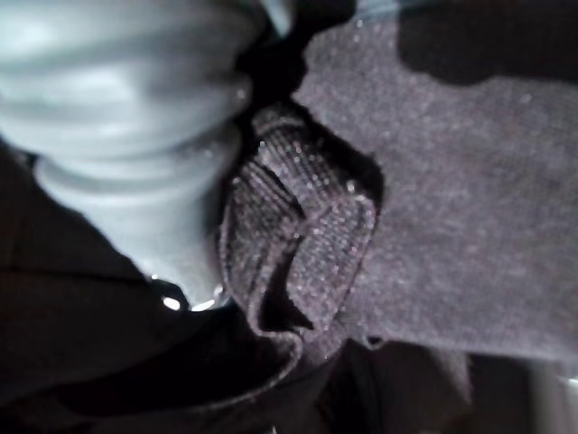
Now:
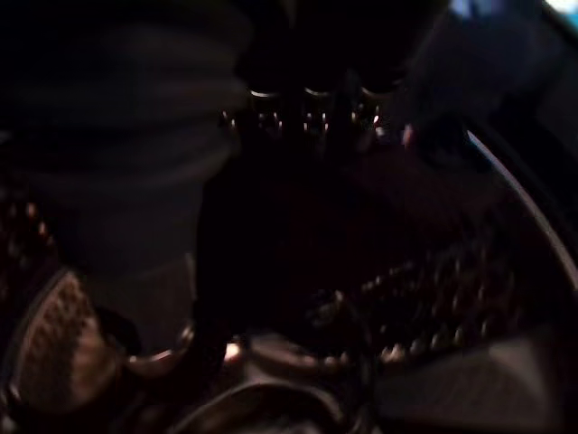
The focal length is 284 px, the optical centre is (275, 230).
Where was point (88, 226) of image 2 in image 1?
on the gripper
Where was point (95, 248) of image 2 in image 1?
on the gripper
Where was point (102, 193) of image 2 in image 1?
on the gripper
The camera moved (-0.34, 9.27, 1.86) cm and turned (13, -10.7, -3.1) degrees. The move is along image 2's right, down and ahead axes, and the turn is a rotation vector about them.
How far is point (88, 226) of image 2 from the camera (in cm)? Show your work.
Match in image 1: it moves with the camera, so can't triangulate
Depth by eye ≈ 7.1 cm
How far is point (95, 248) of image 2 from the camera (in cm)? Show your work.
Match in image 1: it moves with the camera, so can't triangulate
Depth by eye ≈ 7.7 cm
